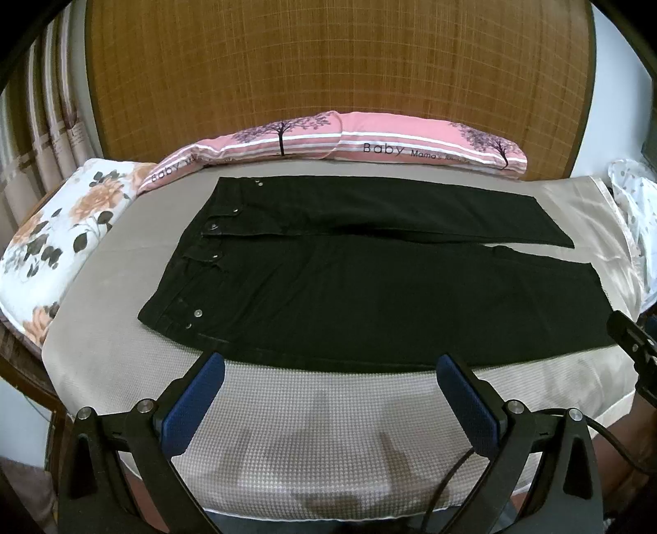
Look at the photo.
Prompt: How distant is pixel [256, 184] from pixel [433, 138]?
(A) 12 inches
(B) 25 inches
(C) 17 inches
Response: C

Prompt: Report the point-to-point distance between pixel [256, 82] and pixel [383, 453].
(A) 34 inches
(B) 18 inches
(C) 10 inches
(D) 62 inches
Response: A

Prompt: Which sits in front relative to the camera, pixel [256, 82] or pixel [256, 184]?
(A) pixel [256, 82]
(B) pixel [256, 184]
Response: B

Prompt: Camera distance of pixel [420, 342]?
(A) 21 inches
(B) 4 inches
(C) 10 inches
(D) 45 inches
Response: C

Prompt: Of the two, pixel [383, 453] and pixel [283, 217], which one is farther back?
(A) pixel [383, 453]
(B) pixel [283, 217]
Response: B

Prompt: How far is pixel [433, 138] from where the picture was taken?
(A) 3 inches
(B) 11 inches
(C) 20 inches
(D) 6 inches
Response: C

